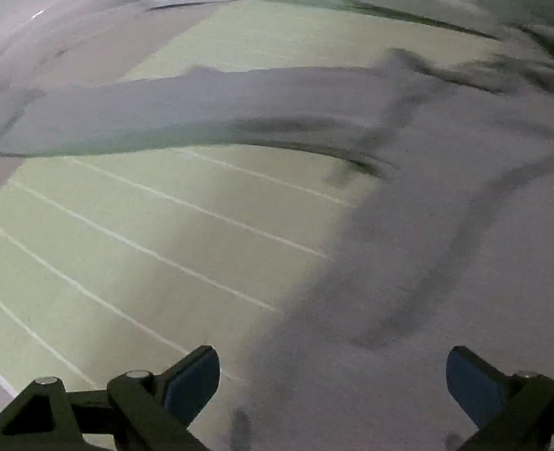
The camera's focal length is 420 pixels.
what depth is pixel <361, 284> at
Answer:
It's 9.8 inches away.
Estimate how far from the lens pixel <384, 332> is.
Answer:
The depth is 8.9 inches.
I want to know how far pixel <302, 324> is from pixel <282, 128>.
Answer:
7.5 inches or so.
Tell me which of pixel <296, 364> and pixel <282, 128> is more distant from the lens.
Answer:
The more distant is pixel <282, 128>.
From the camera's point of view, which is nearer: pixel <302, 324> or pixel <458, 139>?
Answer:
Pixel <302, 324> is nearer.
